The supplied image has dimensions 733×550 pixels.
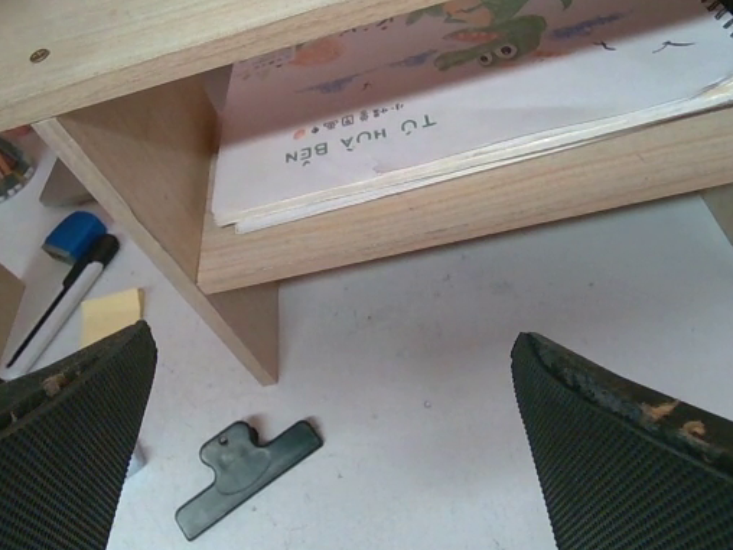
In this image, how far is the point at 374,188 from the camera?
29.7 centimetres

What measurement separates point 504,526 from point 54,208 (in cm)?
51.8

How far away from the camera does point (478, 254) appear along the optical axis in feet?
1.38

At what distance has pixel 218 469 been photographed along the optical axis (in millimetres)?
359

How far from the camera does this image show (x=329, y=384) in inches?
15.25

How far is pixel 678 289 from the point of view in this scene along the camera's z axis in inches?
14.59

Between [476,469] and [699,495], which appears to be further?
[476,469]

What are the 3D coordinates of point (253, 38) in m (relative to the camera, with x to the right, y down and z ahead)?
(-0.039, -0.081, 0.192)

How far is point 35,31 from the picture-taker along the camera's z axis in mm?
232

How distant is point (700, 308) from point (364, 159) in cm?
23.0

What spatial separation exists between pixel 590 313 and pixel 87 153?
307 millimetres

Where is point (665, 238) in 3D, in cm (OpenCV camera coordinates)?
(20.1, -2.4, 39.3)

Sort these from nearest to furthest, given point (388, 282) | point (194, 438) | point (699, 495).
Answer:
point (699, 495)
point (194, 438)
point (388, 282)

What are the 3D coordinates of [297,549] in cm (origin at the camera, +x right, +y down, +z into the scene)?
(-4.0, 16.0, 33.1)

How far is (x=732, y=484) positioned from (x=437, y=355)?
0.31 metres

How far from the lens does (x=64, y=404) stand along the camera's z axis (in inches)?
3.89

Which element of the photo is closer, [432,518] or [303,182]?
[303,182]

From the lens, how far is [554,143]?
283 millimetres

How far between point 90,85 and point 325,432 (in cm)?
25.0

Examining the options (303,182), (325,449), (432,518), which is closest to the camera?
(303,182)

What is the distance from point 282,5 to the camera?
0.19m

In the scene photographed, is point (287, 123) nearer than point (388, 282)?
Yes

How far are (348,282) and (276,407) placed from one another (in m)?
0.11
